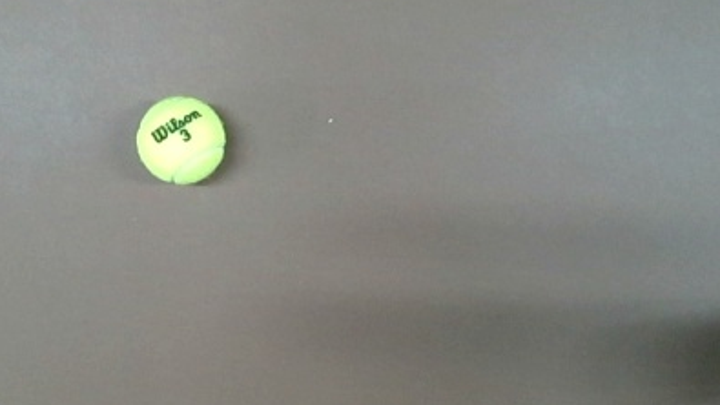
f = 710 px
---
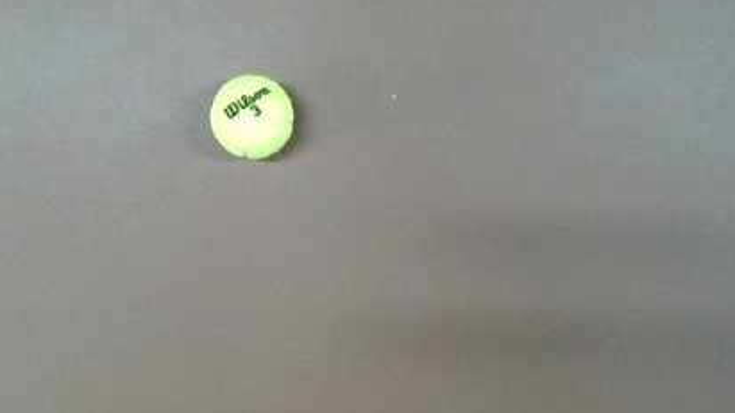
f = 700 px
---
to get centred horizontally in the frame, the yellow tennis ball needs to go right.
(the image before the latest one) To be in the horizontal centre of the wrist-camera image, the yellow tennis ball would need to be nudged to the right.
